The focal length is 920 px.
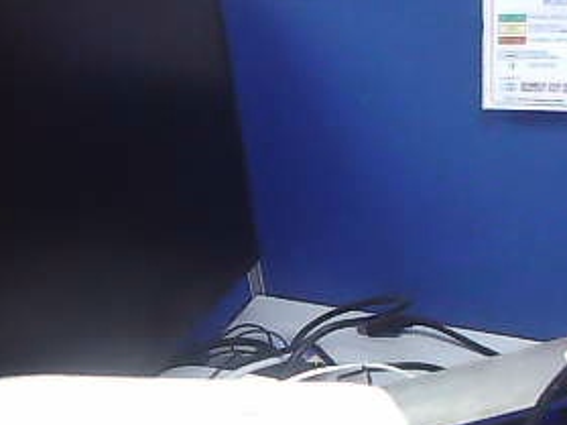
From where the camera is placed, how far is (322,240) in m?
0.957

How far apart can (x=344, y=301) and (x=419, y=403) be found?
671 mm

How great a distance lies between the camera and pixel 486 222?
0.865 metres

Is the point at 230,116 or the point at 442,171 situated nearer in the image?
the point at 230,116

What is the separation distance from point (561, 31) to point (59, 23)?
1.403 ft

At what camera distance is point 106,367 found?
0.573 metres

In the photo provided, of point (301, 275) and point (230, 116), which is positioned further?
point (301, 275)

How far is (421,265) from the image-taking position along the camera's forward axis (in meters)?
0.918

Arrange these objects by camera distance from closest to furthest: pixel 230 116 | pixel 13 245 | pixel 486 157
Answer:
1. pixel 13 245
2. pixel 230 116
3. pixel 486 157

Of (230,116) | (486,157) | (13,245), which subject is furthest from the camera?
(486,157)

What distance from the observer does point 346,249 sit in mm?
948

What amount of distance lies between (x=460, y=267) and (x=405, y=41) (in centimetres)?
22.8

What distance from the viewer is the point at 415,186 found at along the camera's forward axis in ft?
2.885

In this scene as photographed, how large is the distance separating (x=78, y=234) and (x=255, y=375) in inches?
13.94

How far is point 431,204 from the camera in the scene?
0.882 m

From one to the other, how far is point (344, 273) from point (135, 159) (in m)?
0.428

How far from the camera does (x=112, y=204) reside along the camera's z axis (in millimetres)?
562

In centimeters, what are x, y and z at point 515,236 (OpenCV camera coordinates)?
(21.4, 2.3, 85.9)

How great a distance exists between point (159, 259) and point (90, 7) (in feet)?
0.570

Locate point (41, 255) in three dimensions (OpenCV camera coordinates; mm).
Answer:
(-134, 24, 508)

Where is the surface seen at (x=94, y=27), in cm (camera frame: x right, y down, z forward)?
(-10.8, -10.5, 53.0)

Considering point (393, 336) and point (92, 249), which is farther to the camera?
point (393, 336)

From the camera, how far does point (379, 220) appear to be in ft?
3.001
